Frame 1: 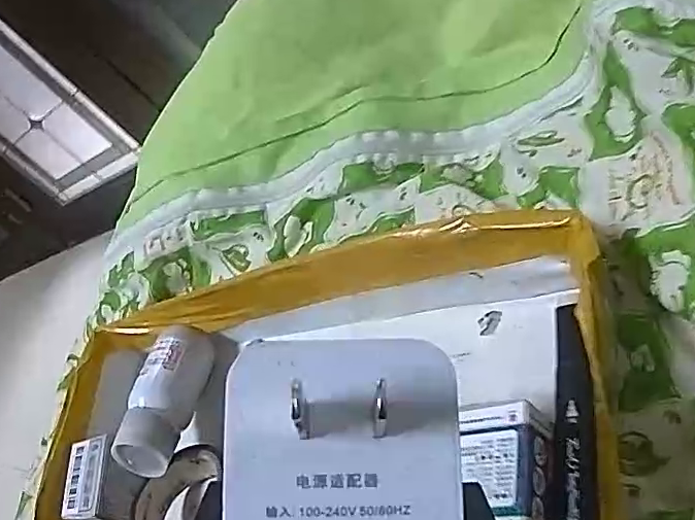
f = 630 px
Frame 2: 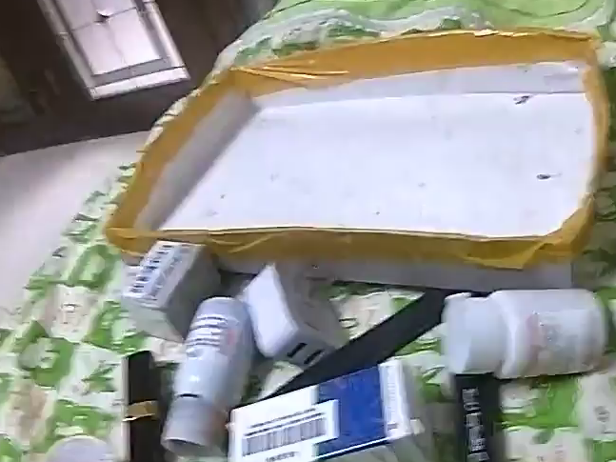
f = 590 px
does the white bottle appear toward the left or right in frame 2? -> right
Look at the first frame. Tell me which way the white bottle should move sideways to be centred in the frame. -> right
